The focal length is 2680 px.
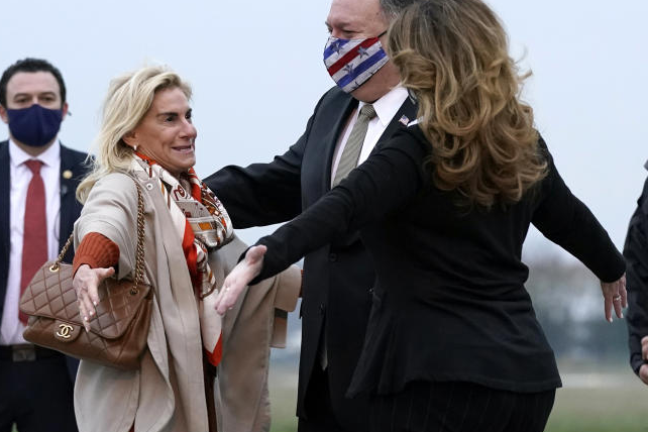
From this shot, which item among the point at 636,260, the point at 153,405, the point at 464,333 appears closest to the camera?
the point at 464,333

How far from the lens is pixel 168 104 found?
782 centimetres

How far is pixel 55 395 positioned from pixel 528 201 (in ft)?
11.6

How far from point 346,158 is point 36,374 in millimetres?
2604

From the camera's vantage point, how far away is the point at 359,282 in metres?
7.40

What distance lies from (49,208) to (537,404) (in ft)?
12.9

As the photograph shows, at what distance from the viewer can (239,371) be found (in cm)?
801

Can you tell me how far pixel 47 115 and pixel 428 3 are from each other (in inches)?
155

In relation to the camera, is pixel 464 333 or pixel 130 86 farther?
pixel 130 86

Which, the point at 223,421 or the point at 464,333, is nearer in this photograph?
the point at 464,333

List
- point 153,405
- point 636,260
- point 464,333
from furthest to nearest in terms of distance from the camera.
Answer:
point 636,260, point 153,405, point 464,333

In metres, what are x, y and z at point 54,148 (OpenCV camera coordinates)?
(-1.04, -0.26, 10.34)

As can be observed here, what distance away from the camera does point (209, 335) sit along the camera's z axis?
25.2 feet

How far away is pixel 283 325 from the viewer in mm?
8247

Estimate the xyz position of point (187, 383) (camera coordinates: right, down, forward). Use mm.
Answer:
(-386, 472, 7581)

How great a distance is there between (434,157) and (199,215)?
172 cm

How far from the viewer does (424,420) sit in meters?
6.37

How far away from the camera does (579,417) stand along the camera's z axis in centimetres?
2736

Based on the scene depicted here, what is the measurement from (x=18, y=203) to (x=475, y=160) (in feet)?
13.6

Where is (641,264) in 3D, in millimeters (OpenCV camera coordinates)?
(1145, 177, 9680)

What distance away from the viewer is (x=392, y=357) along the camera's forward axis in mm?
6471

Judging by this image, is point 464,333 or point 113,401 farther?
point 113,401

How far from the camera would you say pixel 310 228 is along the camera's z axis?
601 centimetres
